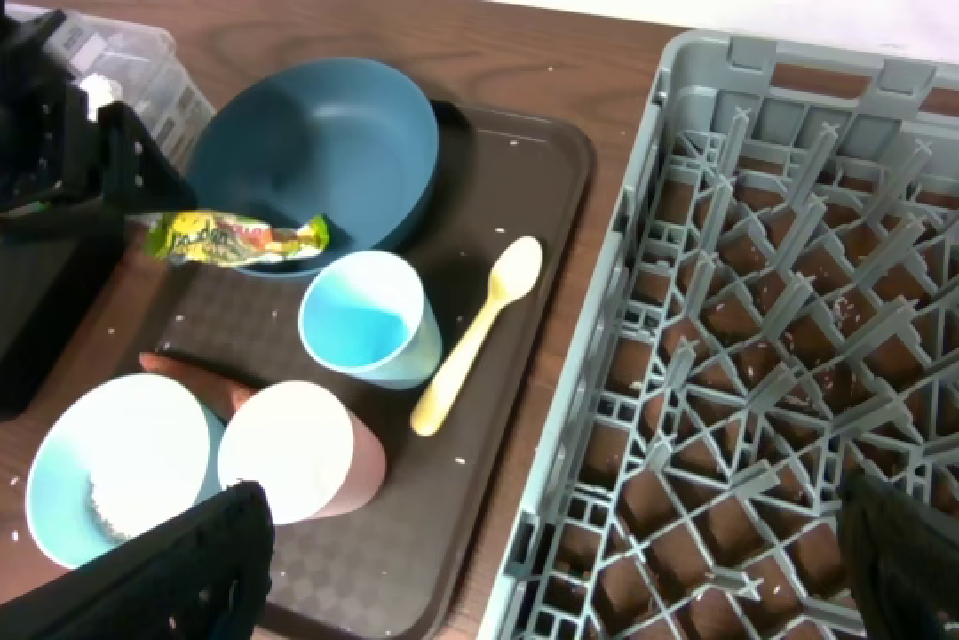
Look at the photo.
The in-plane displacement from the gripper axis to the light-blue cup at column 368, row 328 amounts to 0.119 meters to the left and 0.096 meters down.
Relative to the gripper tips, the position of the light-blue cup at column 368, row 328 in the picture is higher.
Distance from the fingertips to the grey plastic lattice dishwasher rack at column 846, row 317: 0.362 meters.
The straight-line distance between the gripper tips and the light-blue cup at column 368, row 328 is 0.315 meters.
